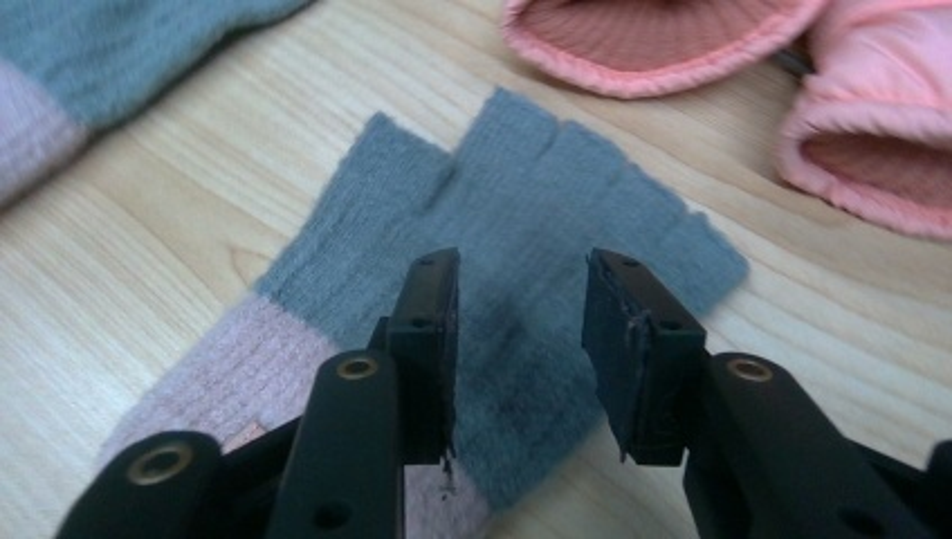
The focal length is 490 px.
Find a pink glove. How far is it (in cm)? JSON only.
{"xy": [629, 48], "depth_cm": 15.9}
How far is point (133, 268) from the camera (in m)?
0.147
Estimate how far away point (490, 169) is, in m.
0.144
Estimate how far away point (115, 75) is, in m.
0.162
